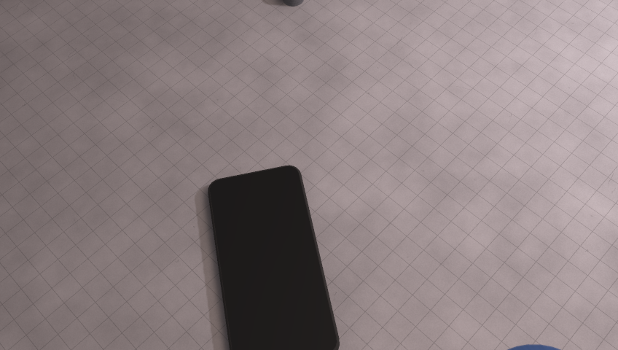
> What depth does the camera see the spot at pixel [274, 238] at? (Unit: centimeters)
approx. 47 centimetres
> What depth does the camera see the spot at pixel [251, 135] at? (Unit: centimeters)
approx. 53 centimetres
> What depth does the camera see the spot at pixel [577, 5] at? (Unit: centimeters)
approx. 59 centimetres
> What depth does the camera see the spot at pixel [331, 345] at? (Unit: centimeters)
approx. 43 centimetres
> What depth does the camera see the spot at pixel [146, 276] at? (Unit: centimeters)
approx. 47 centimetres
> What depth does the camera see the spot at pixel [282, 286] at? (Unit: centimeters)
approx. 45 centimetres
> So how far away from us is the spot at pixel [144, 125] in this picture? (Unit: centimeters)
approx. 54 centimetres
